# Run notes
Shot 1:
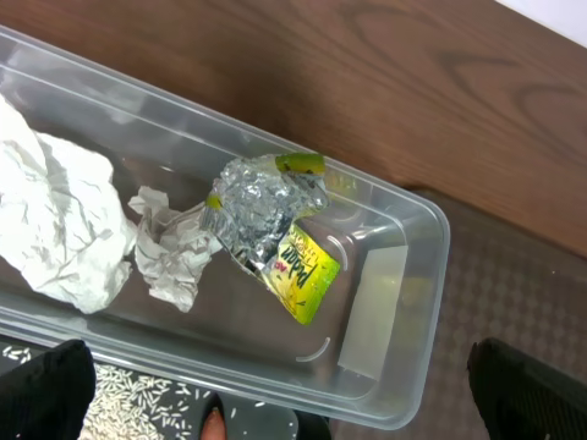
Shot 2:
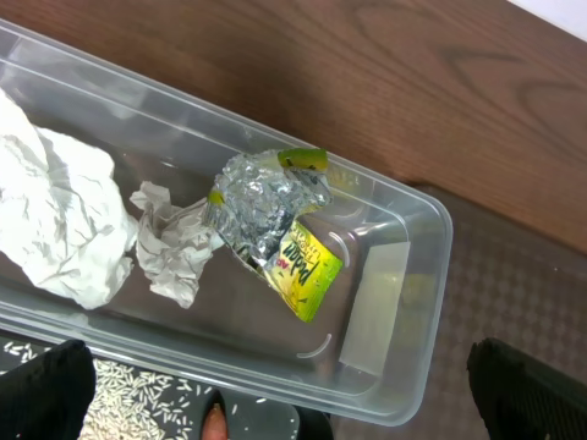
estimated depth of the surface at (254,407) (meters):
0.281
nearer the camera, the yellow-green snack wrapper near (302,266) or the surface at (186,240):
surface at (186,240)
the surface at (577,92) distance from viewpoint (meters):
0.453
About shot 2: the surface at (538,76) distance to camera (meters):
0.437
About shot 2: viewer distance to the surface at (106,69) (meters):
0.197
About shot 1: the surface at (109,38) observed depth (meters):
0.301
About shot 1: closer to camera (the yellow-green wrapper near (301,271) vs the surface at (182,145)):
surface at (182,145)
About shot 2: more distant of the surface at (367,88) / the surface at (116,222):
surface at (367,88)
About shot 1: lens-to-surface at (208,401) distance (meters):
0.272
